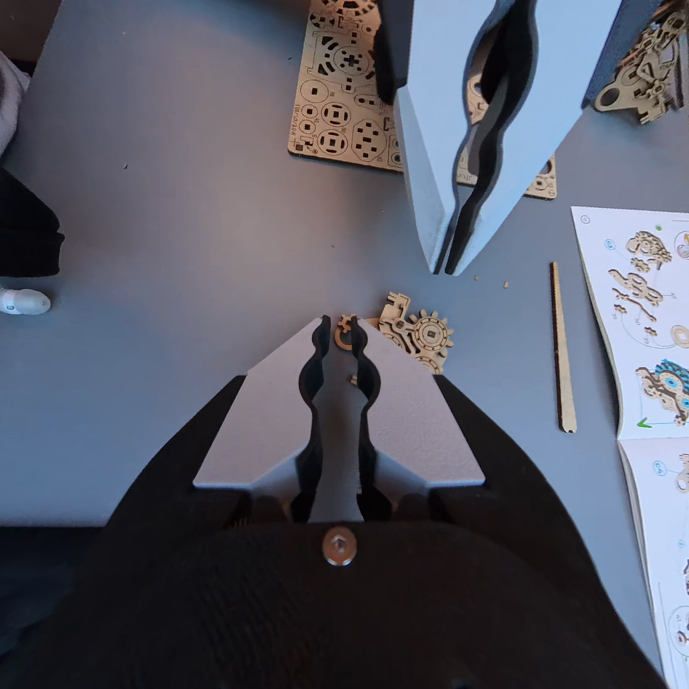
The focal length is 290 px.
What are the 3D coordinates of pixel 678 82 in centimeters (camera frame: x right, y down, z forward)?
(24.5, -19.3, 21.3)

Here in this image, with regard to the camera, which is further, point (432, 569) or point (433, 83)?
point (433, 83)

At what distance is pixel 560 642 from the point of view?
1.58 inches

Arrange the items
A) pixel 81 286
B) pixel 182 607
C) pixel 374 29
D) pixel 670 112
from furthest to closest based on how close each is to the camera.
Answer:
pixel 670 112 > pixel 374 29 > pixel 81 286 > pixel 182 607

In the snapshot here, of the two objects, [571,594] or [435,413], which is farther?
[435,413]

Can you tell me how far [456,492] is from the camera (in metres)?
0.06

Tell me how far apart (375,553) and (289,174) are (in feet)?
0.64

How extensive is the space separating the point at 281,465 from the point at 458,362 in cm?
12.9

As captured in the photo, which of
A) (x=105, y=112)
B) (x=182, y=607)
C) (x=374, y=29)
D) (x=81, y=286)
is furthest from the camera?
(x=374, y=29)

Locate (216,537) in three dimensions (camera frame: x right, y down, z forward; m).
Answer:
(-0.023, 0.034, 0.052)

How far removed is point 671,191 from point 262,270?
0.30 meters

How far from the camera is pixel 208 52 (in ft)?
0.62

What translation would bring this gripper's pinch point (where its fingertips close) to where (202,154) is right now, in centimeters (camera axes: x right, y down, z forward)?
(-8.4, -10.1, 2.0)

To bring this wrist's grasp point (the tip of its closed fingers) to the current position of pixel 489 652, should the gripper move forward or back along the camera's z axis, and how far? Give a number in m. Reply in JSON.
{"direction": "back", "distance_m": 0.114}

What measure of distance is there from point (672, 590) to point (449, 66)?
268 mm

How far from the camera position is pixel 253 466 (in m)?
0.07

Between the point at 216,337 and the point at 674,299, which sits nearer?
the point at 216,337

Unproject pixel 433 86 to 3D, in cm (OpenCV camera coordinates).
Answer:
(2.9, -8.3, 9.4)

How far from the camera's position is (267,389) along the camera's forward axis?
0.09m

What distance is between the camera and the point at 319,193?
7.00 inches

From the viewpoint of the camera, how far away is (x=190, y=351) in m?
0.15

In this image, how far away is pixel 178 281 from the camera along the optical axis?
0.16m

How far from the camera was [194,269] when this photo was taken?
0.16 meters

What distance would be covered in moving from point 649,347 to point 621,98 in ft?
0.59

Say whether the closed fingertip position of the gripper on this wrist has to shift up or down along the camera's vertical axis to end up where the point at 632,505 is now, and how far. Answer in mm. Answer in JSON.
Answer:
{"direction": "down", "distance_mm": 103}

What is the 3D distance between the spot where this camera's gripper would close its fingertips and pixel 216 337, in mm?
67

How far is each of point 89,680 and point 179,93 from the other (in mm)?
254
